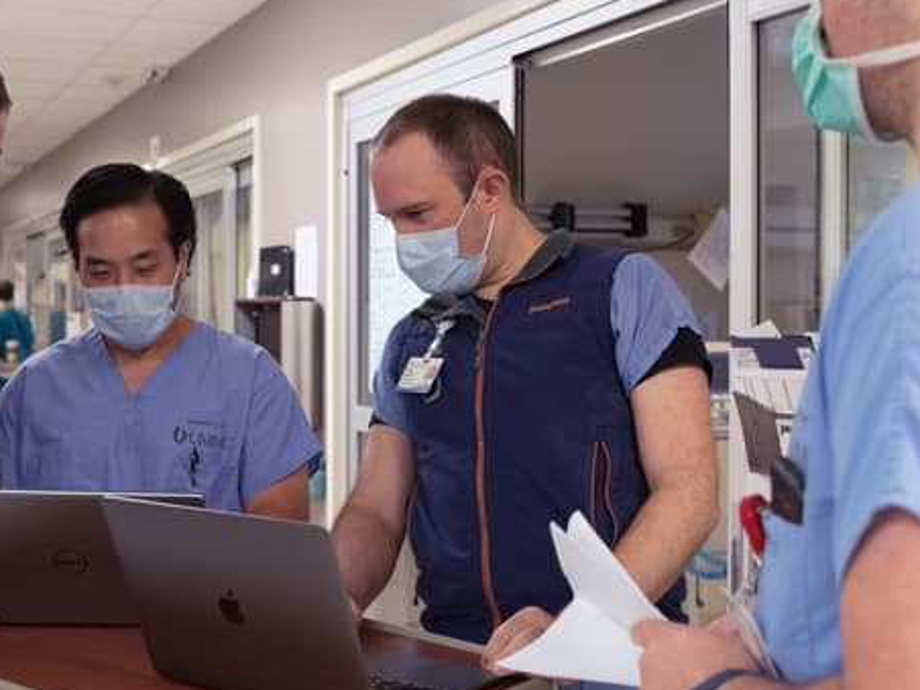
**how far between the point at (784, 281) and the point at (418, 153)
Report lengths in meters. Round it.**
About 1.2 metres.

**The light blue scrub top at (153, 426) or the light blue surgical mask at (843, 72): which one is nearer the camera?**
The light blue surgical mask.

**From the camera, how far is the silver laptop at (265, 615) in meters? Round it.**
About 1.5 metres.

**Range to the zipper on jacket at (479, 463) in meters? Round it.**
About 2.1 metres.

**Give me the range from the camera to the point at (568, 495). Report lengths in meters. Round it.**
About 2.0 metres.

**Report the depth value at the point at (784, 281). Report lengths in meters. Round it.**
About 3.2 metres.

